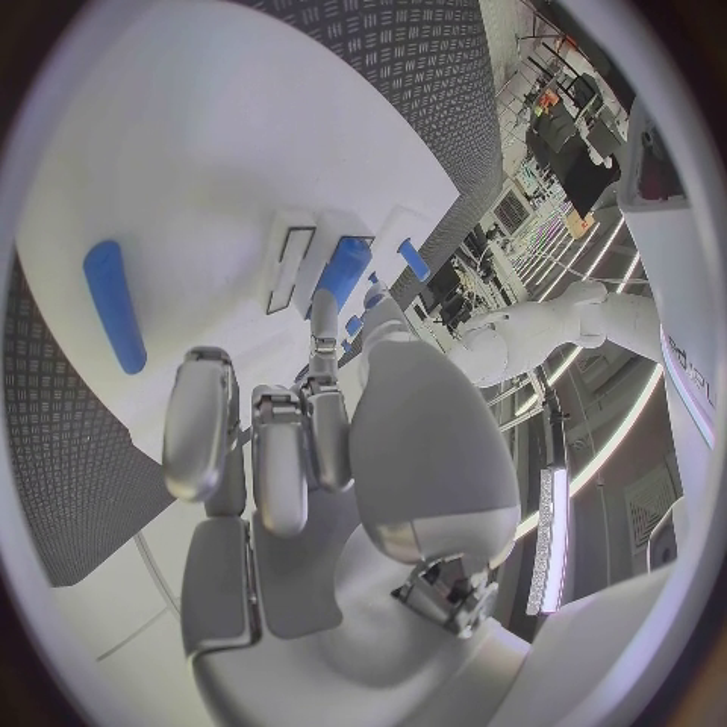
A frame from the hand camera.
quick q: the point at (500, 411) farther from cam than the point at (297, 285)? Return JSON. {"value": true}
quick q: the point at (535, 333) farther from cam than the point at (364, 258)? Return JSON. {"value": true}
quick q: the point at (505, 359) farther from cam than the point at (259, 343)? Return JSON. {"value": true}
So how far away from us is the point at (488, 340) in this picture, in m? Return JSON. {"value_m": 0.307}
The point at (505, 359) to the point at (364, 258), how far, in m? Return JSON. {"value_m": 0.314}
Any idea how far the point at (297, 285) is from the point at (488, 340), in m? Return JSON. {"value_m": 0.320}
